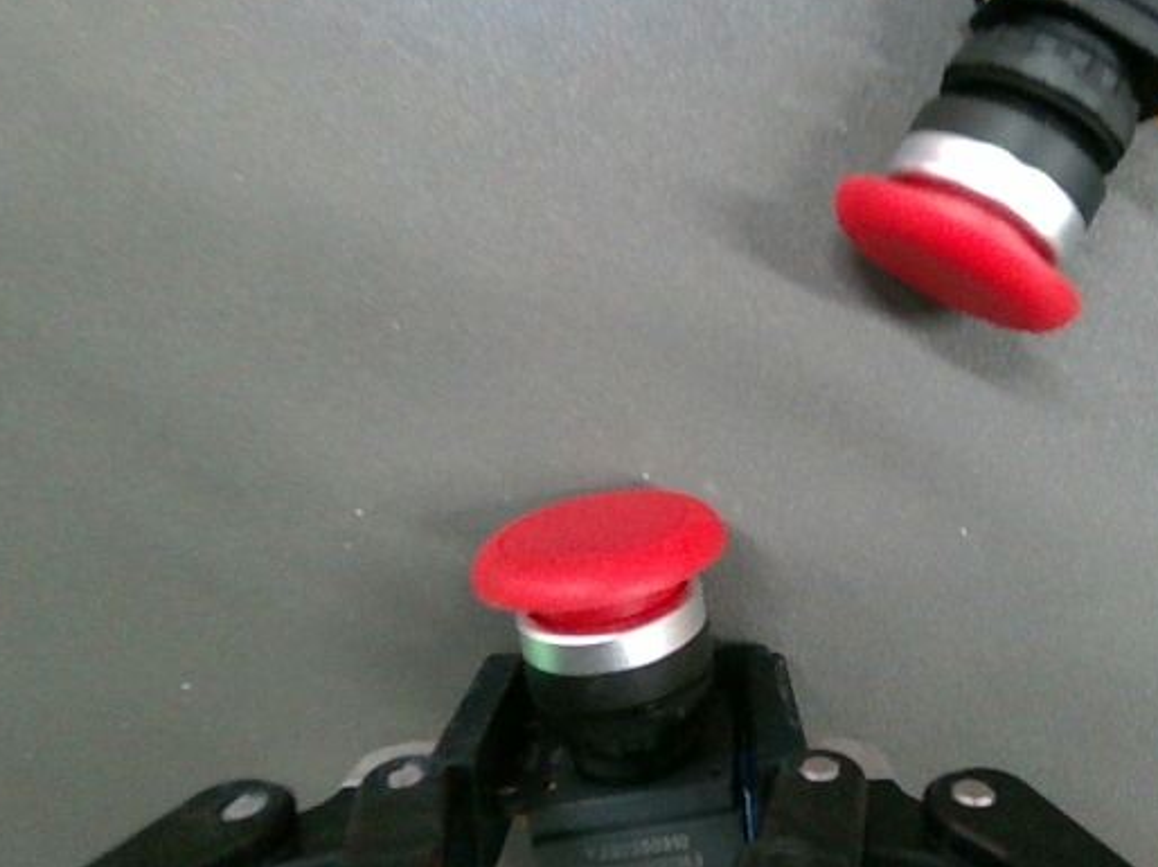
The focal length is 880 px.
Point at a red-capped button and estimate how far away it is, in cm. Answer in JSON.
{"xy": [938, 237], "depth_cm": 11.7}
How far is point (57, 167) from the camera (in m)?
0.146
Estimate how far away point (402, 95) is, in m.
0.144
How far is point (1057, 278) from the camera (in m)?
0.118
